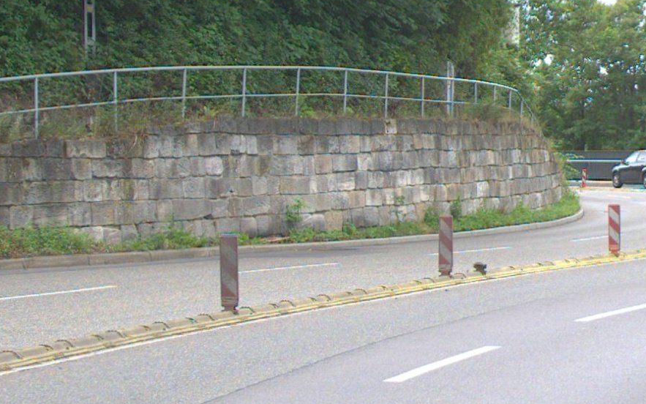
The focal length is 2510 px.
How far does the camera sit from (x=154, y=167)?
34791 mm

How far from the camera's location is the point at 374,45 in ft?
150

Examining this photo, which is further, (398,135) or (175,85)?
(398,135)

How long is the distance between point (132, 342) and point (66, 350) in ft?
3.53

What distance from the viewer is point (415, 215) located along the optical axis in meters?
43.1

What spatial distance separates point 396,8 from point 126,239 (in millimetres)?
13757

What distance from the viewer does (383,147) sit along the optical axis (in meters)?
41.9

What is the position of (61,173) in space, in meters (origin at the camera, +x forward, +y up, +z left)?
(32.73, 0.37, 3.40)

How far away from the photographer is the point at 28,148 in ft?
105

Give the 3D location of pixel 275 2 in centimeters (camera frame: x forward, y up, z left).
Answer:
(4192, 331, 80)

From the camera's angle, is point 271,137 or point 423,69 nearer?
point 271,137

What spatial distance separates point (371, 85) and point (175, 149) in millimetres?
11004

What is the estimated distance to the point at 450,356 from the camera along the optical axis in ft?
59.3

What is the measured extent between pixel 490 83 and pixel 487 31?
436cm

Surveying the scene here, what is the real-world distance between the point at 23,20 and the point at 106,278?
801cm

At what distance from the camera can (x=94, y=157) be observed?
33.5 m

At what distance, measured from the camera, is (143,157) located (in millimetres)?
34574

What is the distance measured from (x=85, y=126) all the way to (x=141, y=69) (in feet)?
15.1

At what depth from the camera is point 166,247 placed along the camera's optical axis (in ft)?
112

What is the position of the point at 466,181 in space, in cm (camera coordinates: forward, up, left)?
(4593, 38, -263)

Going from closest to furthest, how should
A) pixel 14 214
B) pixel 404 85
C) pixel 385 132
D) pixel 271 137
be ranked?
pixel 14 214 < pixel 271 137 < pixel 385 132 < pixel 404 85

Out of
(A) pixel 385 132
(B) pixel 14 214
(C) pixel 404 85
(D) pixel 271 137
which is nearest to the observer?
(B) pixel 14 214
